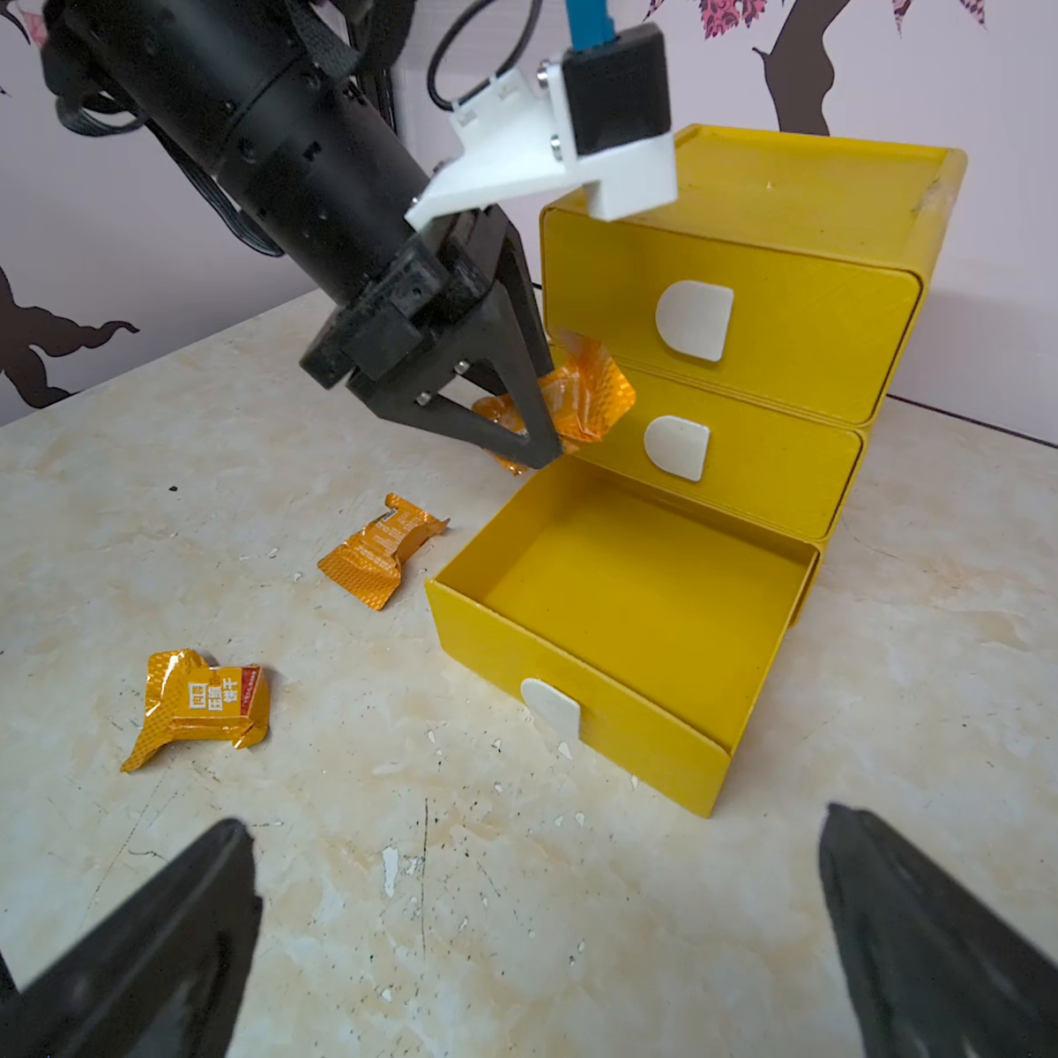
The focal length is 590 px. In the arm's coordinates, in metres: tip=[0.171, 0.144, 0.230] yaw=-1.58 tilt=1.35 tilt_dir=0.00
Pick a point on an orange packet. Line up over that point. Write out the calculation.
Orange packet: at (593, 390)
Where the gripper would land: below the image
Error right in the image ≈ 0.018 m
Error up in the image ≈ 0.191 m
Image right, in the arm's axes = (cos(yaw), sin(yaw)) = (cos(-1.58), sin(-1.58)) = (-0.009, -1.000)
Image up, in the arm's axes = (-sin(yaw), cos(yaw)) = (1.000, -0.009)
Move = error right * image right + error up * image up = 0.018 * (-0.009, -1.000) + 0.191 * (1.000, -0.009) = (0.191, -0.020) m
Target = tip + move = (0.171, 0.144) + (0.191, -0.020) = (0.362, 0.124) m
Distance to move = sqrt(0.191^2 + (-0.020)^2) = 0.192 m
Lined up before moving (within 0.02 m)? 0.192 >= 0.02, so no
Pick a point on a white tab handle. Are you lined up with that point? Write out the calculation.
White tab handle: at (695, 322)
Where the gripper would land: below the image
Error right in the image ≈ 0.073 m
Error up in the image ≈ 0.249 m
Image right, in the arm's axes = (cos(yaw), sin(yaw)) = (cos(-1.58), sin(-1.58)) = (-0.009, -1.000)
Image up, in the arm's axes = (-sin(yaw), cos(yaw)) = (1.000, -0.009)
Move = error right * image right + error up * image up = 0.073 * (-0.009, -1.000) + 0.249 * (1.000, -0.009) = (0.248, -0.075) m
Target = tip + move = (0.171, 0.144) + (0.248, -0.075) = (0.419, 0.069) m
Distance to move = sqrt(0.248^2 + (-0.075)^2) = 0.259 m
Lined up (within 0.02 m)? 0.259 >= 0.02, so no
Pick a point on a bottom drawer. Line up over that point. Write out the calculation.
Bottom drawer: at (633, 595)
Where the gripper would land: below the image
Error right in the image ≈ 0.053 m
Error up in the image ≈ 0.247 m
Image right, in the arm's axes = (cos(yaw), sin(yaw)) = (cos(-1.58), sin(-1.58)) = (-0.009, -1.000)
Image up, in the arm's axes = (-sin(yaw), cos(yaw)) = (1.000, -0.009)
Move = error right * image right + error up * image up = 0.053 * (-0.009, -1.000) + 0.247 * (1.000, -0.009) = (0.247, -0.055) m
Target = tip + move = (0.171, 0.144) + (0.247, -0.055) = (0.418, 0.089) m
Distance to move = sqrt(0.247^2 + (-0.055)^2) = 0.253 m
Lined up before moving (within 0.02 m)? 0.253 >= 0.02, so no
